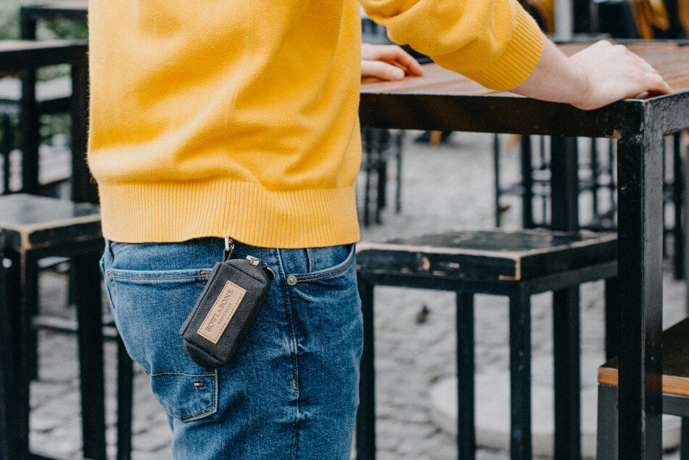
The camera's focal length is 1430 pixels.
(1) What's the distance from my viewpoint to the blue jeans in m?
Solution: 1.83 m
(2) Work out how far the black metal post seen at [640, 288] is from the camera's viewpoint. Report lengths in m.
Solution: 1.99 m
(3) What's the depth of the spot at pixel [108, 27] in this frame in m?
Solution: 1.85 m
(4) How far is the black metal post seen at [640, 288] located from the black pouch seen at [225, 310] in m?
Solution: 0.59 m
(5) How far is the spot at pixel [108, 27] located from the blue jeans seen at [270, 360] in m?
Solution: 0.48 m
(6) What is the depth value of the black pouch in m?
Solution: 1.79 m
